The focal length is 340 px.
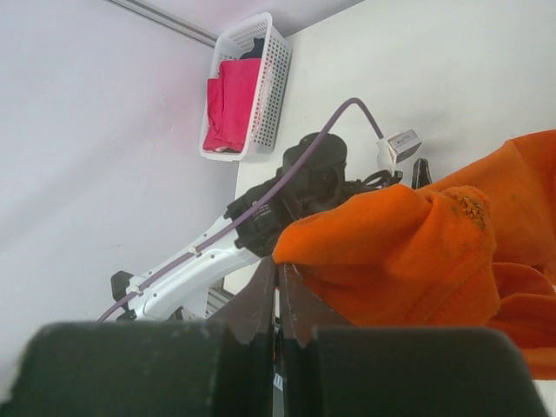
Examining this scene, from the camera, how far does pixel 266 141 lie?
2.747 feet

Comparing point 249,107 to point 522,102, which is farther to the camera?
point 249,107

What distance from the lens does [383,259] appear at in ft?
0.557

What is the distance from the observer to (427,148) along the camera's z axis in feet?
1.820

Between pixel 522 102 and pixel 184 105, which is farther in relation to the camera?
pixel 184 105

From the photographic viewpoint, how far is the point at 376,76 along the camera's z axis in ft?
2.117

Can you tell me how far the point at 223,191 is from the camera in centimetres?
104.8

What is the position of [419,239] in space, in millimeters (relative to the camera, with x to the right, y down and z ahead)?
(70, 13, 169)

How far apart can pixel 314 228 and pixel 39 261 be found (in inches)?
33.02

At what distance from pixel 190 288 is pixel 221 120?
1.925ft

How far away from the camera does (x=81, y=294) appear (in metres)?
0.833

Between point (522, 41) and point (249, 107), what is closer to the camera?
point (522, 41)

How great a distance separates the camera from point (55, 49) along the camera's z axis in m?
0.734

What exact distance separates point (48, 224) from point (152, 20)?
559 mm

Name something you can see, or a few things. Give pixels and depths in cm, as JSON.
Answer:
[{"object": "cloth", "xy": [407, 251], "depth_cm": 17.0}]

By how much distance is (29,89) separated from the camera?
0.716 meters

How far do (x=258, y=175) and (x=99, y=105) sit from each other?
1.376 feet

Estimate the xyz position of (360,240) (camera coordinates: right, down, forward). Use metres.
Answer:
(0.039, 0.013, 0.162)
